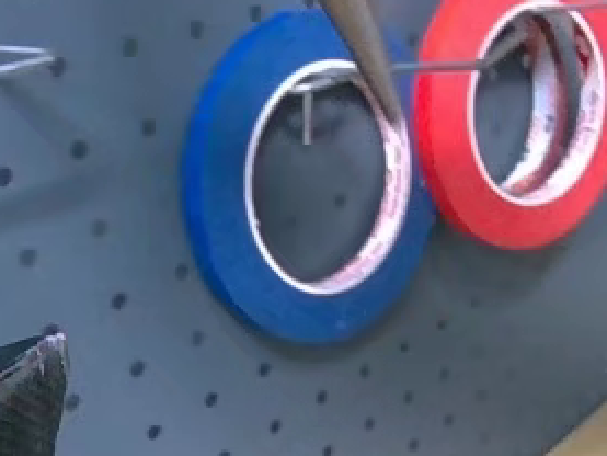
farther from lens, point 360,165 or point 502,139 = point 502,139
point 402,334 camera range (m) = 0.355
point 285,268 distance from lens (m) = 0.302
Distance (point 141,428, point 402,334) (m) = 0.123
